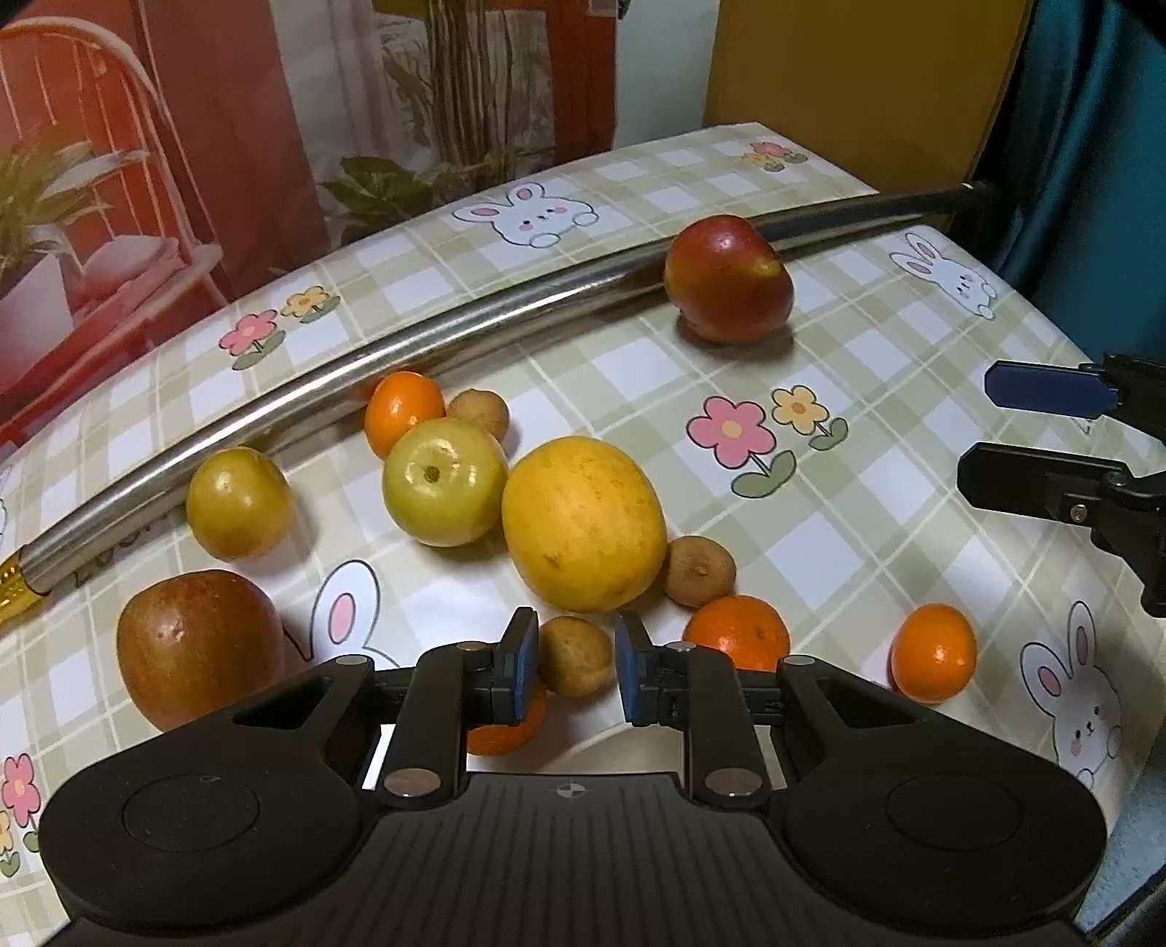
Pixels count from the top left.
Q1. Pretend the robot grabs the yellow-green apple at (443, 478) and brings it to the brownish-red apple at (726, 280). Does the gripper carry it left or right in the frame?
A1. Right

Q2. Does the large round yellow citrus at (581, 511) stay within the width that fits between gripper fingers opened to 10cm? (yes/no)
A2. Yes

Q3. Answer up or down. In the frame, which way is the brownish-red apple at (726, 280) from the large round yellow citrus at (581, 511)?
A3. Up

